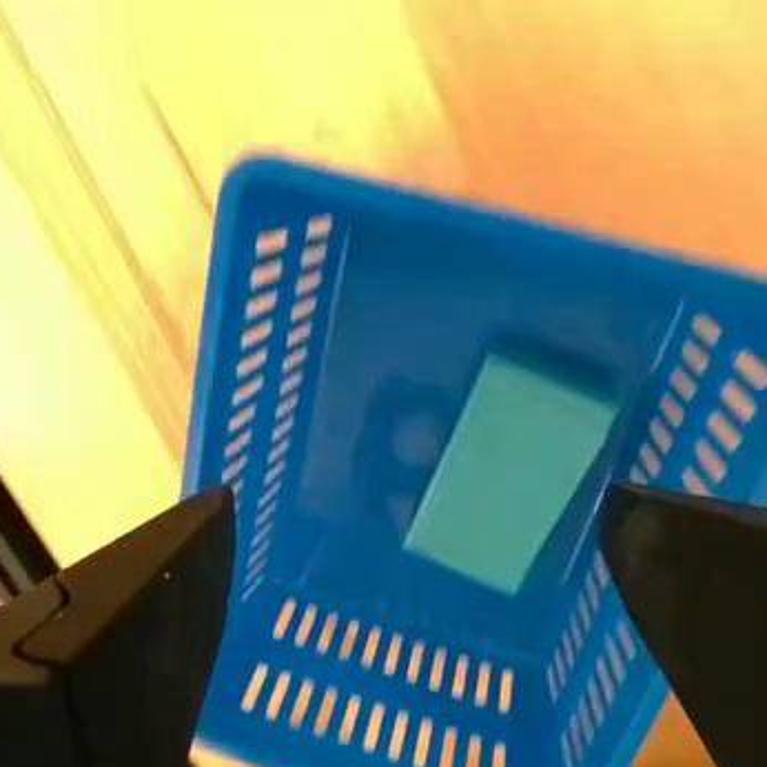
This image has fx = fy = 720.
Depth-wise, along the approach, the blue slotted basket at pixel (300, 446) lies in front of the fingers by 9.6 cm.
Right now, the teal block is 7.7 cm from the gripper tips.
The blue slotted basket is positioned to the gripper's left.
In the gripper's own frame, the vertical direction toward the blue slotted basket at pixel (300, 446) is down.
